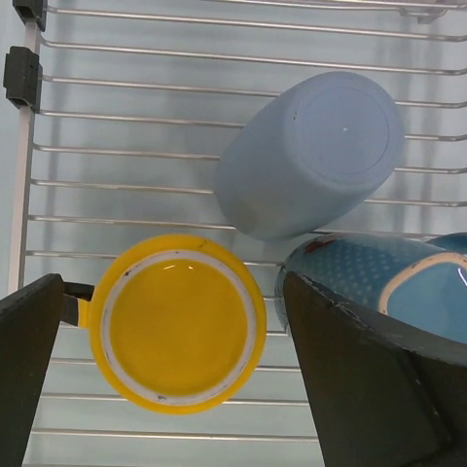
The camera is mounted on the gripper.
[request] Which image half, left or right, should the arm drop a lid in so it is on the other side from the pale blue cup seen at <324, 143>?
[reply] Left.
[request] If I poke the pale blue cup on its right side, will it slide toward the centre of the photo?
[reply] Yes.
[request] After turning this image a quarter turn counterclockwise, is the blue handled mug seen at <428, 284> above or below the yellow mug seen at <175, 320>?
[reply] Above.
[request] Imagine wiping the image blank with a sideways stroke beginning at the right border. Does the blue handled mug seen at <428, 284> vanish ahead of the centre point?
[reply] Yes.
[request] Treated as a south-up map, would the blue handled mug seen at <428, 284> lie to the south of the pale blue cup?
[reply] No.
